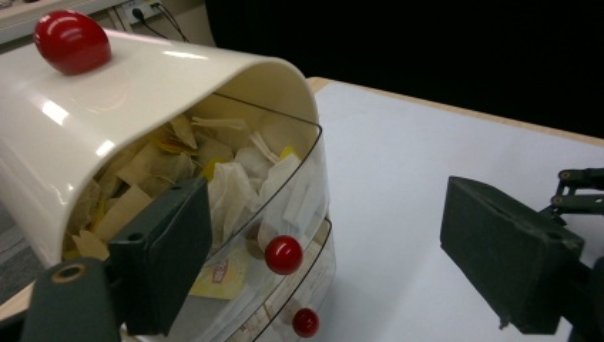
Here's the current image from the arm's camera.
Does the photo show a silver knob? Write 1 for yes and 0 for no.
0

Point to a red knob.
column 284, row 254

